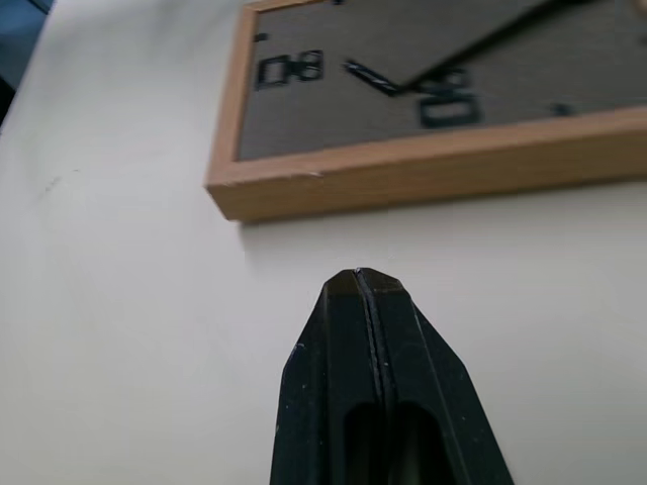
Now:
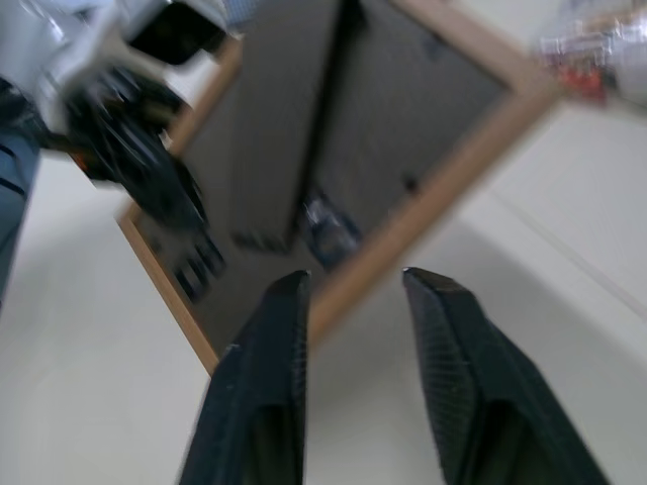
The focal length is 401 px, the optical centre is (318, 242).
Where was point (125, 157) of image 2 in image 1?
out of view
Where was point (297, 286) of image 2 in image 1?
on the gripper
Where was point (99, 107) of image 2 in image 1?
out of view
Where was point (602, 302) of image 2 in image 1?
out of view
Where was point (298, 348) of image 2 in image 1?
on the gripper
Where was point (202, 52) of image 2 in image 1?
out of view
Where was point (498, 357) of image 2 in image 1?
on the gripper
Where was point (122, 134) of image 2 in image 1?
out of view
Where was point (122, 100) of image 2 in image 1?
out of view
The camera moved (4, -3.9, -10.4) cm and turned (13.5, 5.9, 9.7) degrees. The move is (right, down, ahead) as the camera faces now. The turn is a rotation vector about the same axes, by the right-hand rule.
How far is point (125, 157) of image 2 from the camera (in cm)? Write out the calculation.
Match in image 1: out of view, so can't triangulate
Depth ≈ 19.1 cm
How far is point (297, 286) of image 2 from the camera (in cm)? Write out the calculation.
Match in image 1: it moves with the camera, so can't triangulate
Depth ≈ 8.2 cm
